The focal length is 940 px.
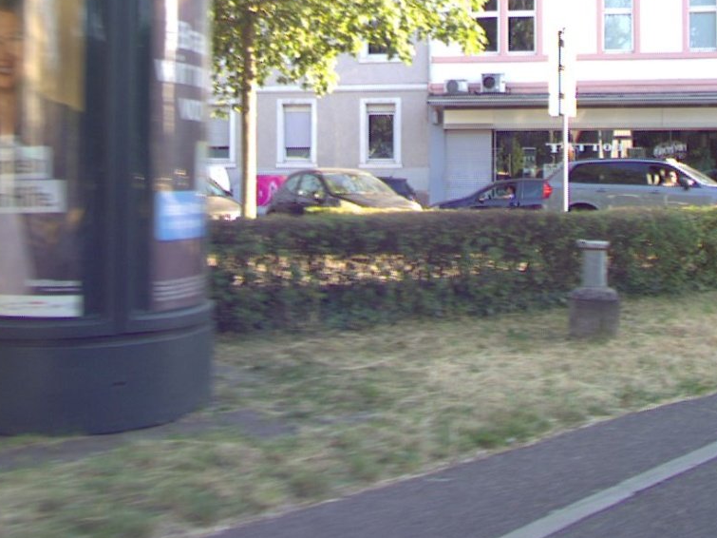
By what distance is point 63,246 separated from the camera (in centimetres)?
466

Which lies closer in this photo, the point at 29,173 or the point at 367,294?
the point at 29,173

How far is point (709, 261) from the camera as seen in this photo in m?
10.3

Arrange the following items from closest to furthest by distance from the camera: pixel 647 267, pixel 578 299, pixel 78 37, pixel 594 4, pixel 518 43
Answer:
pixel 78 37
pixel 578 299
pixel 647 267
pixel 594 4
pixel 518 43

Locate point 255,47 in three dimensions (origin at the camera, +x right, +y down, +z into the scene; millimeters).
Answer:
(-2011, -4169, 18011)

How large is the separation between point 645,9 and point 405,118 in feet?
27.8

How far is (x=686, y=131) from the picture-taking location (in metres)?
36.1

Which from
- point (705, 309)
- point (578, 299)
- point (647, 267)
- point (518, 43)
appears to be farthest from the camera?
point (518, 43)

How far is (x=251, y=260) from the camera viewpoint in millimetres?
7627

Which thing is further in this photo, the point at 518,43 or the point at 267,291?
the point at 518,43

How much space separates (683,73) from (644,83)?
48.3 inches

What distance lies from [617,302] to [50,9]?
6082 millimetres

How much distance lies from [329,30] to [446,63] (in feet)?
57.4

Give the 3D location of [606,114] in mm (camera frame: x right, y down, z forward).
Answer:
(8022, -4858, 30698)

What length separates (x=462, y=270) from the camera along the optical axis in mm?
8253

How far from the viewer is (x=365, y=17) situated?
15226 millimetres

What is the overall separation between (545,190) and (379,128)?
18.0m

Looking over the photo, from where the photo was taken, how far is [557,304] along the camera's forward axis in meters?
8.74

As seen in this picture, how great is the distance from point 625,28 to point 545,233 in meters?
24.2

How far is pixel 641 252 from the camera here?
31.7ft

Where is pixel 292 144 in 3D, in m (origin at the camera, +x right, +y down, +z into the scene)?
(-2.34, -4.19, 32.49)

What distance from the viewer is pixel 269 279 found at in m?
7.52

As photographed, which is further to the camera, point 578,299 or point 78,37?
point 578,299
